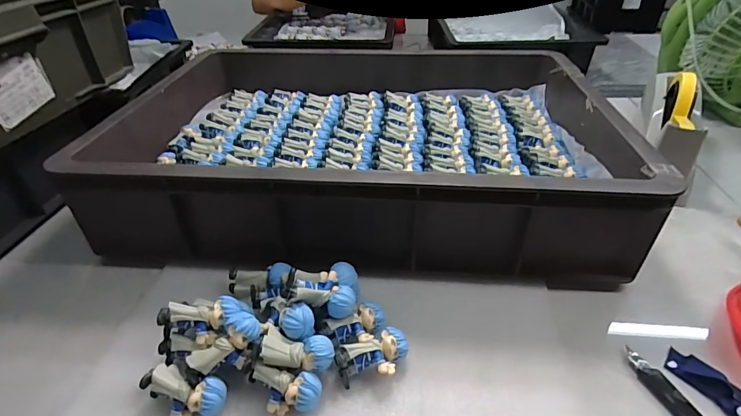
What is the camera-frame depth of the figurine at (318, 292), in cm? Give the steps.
Edge pixels: (280, 290), (357, 298)
True size across the line of sight ≈ 6.7 cm
Apparent size = √((357 − 280)² + (298 − 290)²) = 77 px
Focal length ≈ 410 px
Depth = focal length × true size ÷ apparent size = 410 × 6.7 ÷ 77 = 35.7 cm
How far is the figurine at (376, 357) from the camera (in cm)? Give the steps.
Edge pixels: (337, 370), (408, 344)
True size across the line of sight ≈ 6.2 cm
Apparent size = √((408 − 337)² + (370 − 344)²) = 76 px
Depth = focal length × true size ÷ apparent size = 410 × 6.2 ÷ 76 = 33.4 cm
